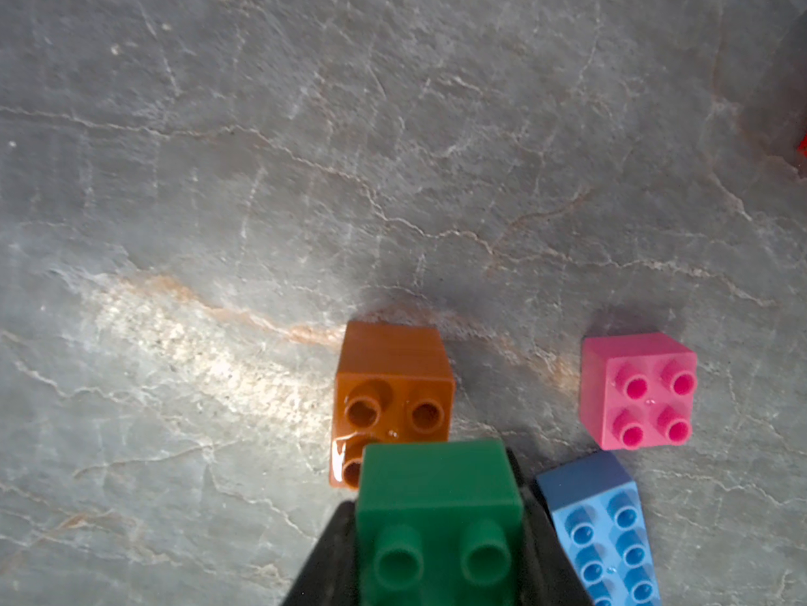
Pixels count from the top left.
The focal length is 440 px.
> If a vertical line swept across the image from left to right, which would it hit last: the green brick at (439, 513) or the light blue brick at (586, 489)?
the light blue brick
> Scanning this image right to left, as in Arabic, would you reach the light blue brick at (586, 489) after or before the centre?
before
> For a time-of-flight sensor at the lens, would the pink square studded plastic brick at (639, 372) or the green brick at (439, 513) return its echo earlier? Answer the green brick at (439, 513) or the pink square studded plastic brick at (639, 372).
the green brick
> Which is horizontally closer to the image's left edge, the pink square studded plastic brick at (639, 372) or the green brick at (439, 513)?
the green brick
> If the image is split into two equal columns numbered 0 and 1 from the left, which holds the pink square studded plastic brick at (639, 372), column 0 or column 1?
column 1
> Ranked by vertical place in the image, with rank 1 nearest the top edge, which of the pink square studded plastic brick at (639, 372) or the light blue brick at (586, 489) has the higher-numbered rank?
the light blue brick
